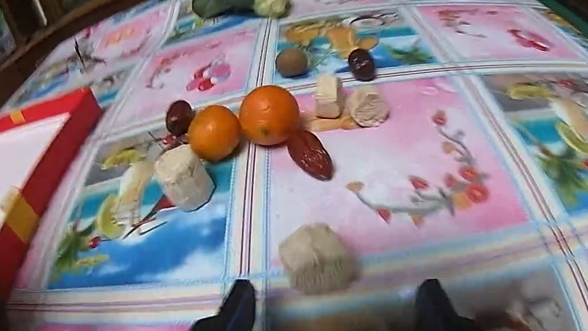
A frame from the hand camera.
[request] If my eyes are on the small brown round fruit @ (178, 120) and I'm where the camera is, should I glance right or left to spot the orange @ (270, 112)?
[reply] Right
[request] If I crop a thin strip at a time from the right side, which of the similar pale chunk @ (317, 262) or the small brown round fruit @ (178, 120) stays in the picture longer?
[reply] The small brown round fruit
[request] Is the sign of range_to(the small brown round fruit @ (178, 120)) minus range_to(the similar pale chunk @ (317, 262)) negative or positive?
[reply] Positive
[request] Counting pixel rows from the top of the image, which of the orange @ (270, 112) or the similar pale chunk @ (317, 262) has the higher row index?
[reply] The similar pale chunk
